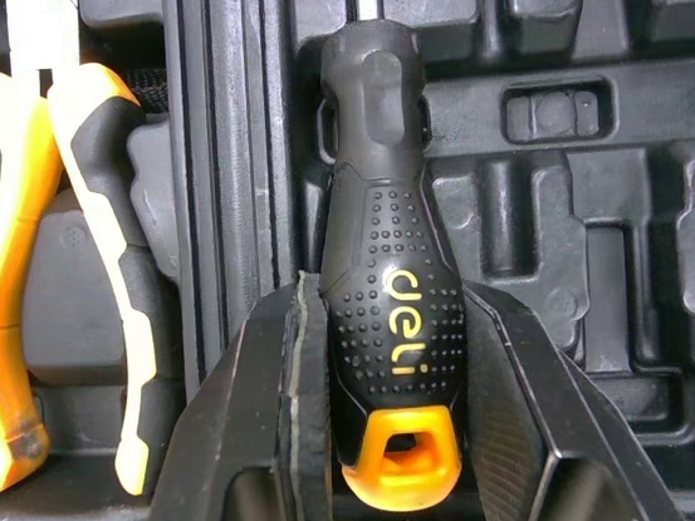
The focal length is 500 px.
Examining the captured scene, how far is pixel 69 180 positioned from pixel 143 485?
76mm

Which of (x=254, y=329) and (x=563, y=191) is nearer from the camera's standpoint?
(x=254, y=329)

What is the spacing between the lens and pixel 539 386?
0.061 metres

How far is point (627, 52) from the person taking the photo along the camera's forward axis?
0.107 meters

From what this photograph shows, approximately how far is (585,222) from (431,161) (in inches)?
1.51

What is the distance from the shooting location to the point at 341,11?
10.6cm

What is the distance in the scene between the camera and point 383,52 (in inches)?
3.48

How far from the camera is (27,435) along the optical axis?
4.90 inches

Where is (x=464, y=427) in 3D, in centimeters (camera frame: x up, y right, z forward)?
(-2.8, 2.0, 8.2)

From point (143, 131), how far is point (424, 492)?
9.4cm

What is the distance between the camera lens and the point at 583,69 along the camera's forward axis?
111mm

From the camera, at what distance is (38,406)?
13.4cm

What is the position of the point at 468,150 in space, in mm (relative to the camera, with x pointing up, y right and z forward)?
(26, 28, 116)

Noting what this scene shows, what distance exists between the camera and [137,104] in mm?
117

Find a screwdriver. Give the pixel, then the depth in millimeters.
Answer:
[390,309], 77 millimeters

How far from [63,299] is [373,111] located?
0.291 feet

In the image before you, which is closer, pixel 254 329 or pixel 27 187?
pixel 254 329
